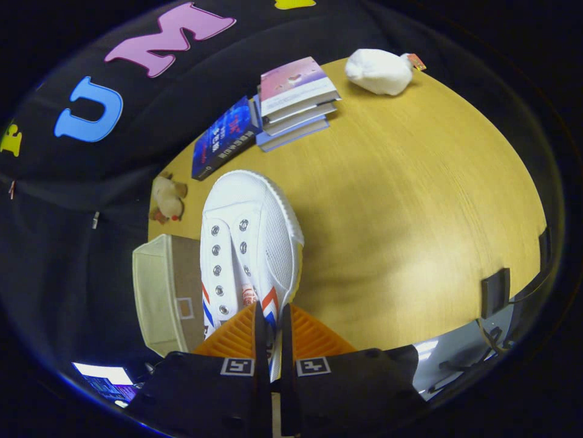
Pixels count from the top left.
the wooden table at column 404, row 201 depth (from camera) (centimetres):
27.7
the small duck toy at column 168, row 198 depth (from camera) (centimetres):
53.9
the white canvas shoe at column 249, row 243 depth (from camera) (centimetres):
14.1
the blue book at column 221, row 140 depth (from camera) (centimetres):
45.0
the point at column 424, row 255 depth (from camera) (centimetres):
24.7
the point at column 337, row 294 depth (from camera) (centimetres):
29.4
